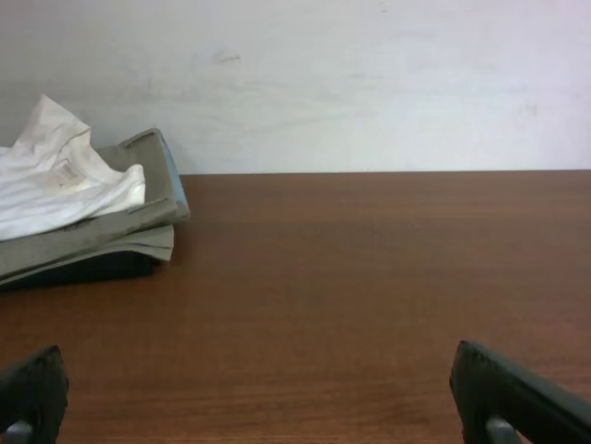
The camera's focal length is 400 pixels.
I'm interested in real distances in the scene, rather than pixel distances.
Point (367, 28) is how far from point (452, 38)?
0.118 meters.
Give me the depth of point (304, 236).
0.475 meters.
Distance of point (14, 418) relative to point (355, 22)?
0.569 meters.
